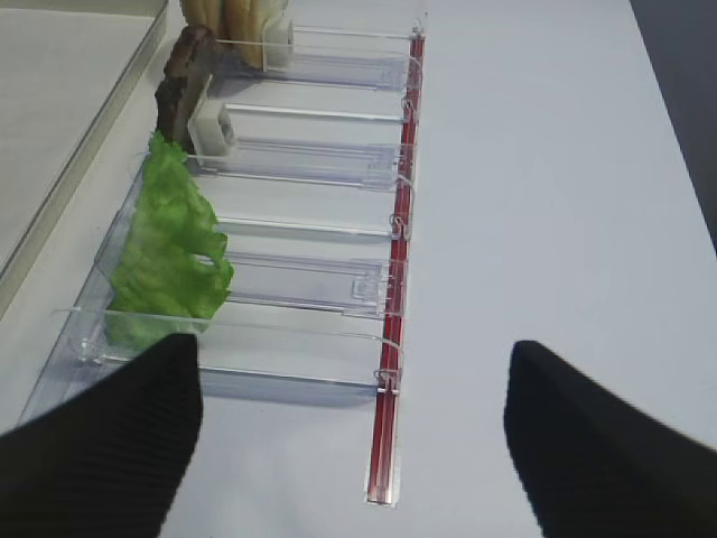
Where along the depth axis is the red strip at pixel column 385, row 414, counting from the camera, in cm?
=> 29.1
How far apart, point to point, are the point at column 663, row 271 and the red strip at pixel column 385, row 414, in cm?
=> 20.0
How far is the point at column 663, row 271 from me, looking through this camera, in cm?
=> 34.7
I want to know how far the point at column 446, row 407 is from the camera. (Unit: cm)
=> 29.3
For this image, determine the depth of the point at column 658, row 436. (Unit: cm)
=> 8.0
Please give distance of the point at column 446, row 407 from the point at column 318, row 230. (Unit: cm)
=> 14.2
